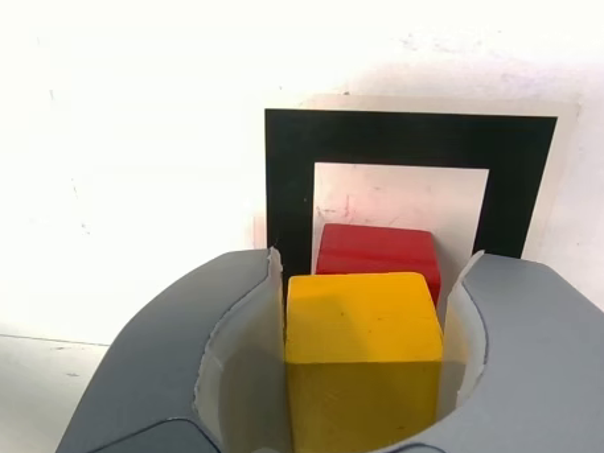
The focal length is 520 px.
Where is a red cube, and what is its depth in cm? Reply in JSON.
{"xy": [378, 246], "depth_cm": 18.3}
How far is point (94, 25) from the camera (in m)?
0.17
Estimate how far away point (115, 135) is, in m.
0.19
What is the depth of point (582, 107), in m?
0.17
